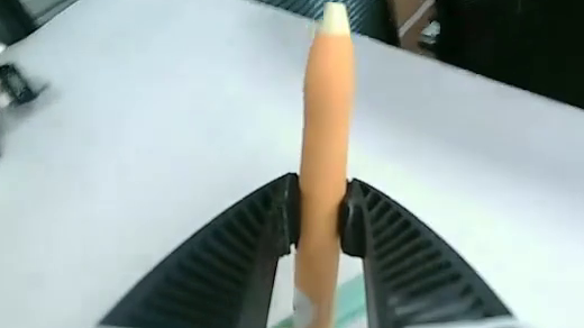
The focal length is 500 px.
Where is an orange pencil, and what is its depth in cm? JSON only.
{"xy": [324, 253], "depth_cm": 13.7}
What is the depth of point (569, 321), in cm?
33.2
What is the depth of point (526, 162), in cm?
41.5
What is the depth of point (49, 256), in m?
0.39
